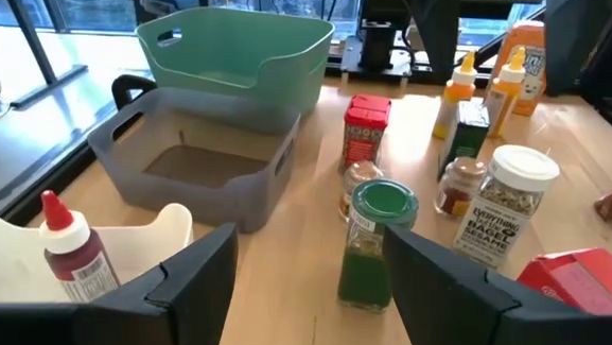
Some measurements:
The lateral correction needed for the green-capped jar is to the right.
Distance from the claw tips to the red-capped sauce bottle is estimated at 19.0 cm.
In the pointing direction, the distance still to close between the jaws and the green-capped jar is 10.4 cm.
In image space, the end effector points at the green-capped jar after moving down.
